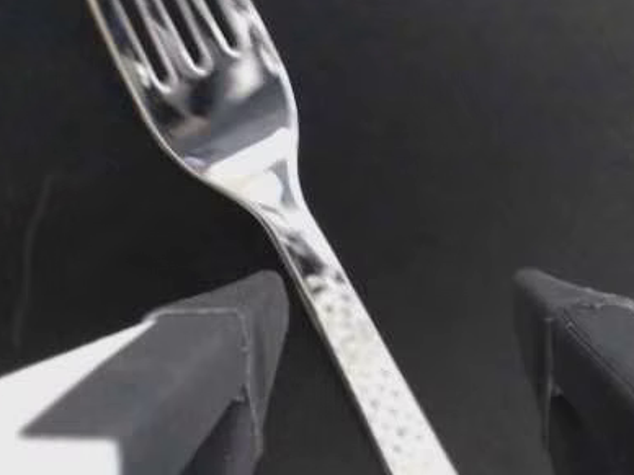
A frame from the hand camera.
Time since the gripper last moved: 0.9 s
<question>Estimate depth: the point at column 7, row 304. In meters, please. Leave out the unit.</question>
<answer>0.190</answer>
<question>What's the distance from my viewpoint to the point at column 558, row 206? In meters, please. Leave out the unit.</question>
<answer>0.204</answer>
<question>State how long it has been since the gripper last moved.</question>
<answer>0.9 s</answer>
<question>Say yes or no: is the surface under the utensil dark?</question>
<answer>Yes.</answer>
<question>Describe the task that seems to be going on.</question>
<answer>The gripper seems to be about to pick up a fork from a dark surface.</answer>
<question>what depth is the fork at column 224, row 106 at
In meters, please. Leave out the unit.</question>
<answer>0.189</answer>
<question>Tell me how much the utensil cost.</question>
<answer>Can't tell from the photo.</answer>
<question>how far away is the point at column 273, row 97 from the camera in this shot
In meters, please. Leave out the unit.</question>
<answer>0.191</answer>
